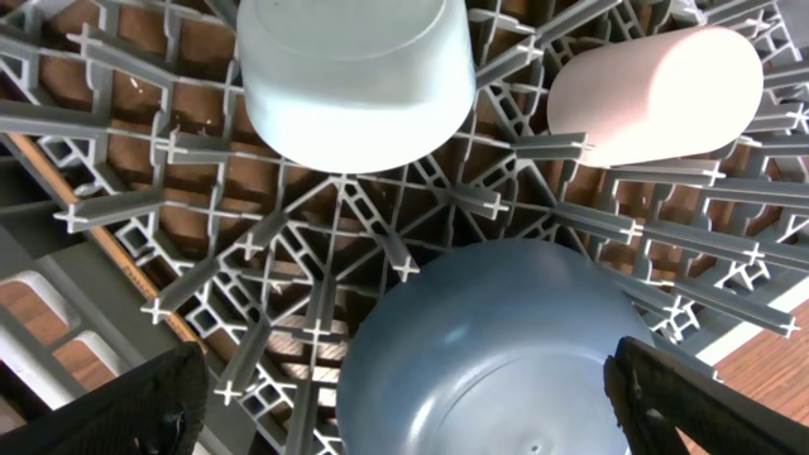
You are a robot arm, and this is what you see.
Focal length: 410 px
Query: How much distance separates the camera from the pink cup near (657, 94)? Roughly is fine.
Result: Approx. 19 cm
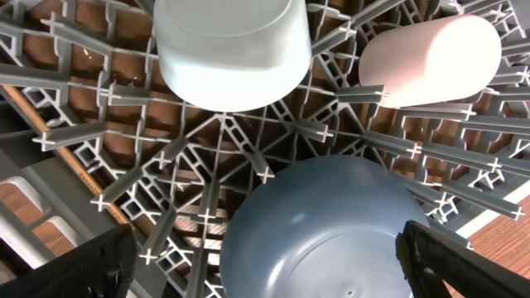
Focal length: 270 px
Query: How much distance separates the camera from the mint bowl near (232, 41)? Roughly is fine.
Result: Approx. 16 cm
